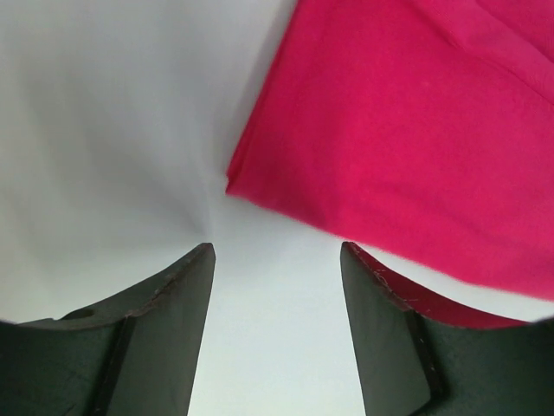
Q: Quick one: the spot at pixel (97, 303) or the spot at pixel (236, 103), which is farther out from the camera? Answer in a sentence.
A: The spot at pixel (236, 103) sits farther back.
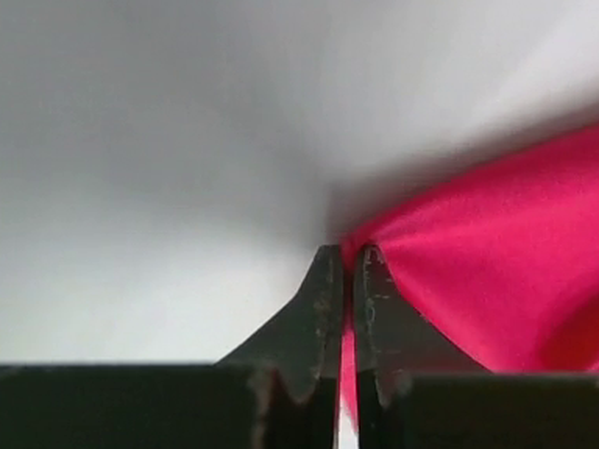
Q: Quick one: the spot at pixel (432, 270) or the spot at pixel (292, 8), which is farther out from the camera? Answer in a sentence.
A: The spot at pixel (432, 270) sits farther back.
